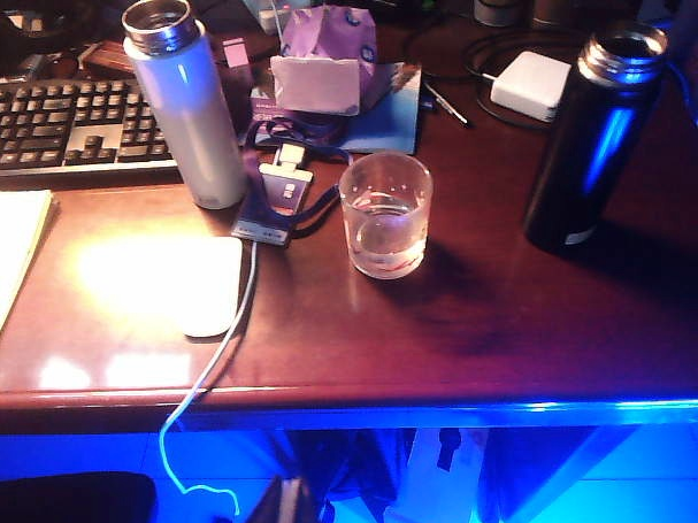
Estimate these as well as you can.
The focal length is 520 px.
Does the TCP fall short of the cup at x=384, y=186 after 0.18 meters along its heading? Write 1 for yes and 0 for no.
1
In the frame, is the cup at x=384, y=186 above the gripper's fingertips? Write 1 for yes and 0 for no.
1
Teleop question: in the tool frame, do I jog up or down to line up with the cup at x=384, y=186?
down
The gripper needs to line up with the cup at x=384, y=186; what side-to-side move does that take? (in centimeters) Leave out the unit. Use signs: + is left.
-4.7
